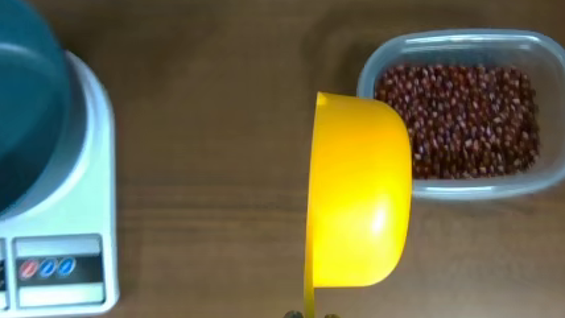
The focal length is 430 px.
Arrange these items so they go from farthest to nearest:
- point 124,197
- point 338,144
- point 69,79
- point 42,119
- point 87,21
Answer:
point 87,21
point 124,197
point 42,119
point 69,79
point 338,144

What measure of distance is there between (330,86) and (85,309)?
0.271 metres

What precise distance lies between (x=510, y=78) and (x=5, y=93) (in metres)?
0.394

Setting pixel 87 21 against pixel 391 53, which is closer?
pixel 391 53

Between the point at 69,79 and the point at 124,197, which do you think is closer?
the point at 69,79

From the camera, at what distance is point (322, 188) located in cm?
10.9

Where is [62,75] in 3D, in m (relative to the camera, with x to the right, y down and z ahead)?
(-0.135, -0.051, 0.278)

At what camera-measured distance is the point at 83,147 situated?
13.08 inches

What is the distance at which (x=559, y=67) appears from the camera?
0.988 ft

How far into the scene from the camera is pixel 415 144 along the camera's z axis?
1.058 ft

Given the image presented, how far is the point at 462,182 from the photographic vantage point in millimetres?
290

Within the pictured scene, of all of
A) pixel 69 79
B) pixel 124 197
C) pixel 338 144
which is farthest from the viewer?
pixel 124 197

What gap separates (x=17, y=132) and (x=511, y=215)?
407mm

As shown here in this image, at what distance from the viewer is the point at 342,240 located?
0.351 ft

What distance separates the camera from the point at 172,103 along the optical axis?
38.2 centimetres

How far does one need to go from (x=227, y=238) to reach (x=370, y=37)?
0.711 feet

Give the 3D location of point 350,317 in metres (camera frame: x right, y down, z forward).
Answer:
(0.057, 0.132, 0.349)

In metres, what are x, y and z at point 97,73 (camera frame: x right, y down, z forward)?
(-0.160, -0.074, 0.388)

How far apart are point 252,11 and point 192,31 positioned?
0.057 metres

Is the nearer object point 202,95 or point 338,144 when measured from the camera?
point 338,144

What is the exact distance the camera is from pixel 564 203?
0.356 meters

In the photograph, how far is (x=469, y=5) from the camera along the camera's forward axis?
387 mm

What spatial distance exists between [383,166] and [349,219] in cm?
1.7
